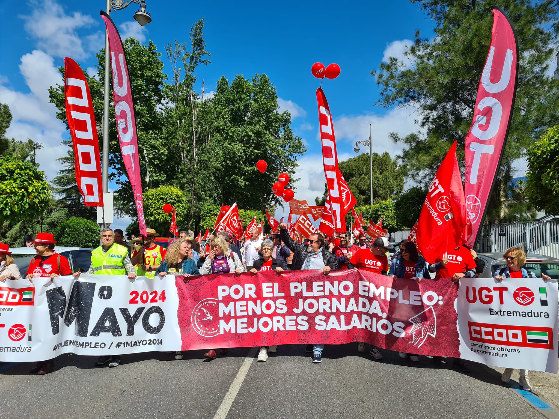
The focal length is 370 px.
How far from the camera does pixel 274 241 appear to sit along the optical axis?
842 cm

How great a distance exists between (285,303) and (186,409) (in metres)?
2.16

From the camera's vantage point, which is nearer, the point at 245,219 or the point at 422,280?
the point at 422,280

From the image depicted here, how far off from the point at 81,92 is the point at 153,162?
22003 mm

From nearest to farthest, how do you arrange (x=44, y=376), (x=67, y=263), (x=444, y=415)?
(x=444, y=415)
(x=44, y=376)
(x=67, y=263)

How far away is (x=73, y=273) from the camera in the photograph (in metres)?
5.91

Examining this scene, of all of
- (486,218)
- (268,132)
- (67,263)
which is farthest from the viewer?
(268,132)

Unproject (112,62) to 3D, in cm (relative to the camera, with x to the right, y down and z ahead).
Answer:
(-316, -278, 703)

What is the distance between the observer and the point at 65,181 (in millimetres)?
35312

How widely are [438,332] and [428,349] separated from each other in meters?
0.26

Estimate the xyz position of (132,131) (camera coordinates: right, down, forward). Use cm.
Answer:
(-285, -150, 721)

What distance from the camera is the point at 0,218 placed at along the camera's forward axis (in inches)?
408

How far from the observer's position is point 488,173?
19.8ft

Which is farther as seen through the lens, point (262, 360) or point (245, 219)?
point (245, 219)

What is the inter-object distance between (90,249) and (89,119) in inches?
104

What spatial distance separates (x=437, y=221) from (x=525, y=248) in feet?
33.7

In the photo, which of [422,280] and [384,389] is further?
[422,280]

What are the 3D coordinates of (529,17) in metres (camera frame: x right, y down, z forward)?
(9.12, -7.01, 13.60)

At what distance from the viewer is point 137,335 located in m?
5.25

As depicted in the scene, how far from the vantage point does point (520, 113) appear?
13.6 m

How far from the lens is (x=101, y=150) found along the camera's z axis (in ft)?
83.0

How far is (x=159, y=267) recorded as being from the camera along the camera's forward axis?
19.6 ft

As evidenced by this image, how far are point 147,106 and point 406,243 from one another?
2510 centimetres
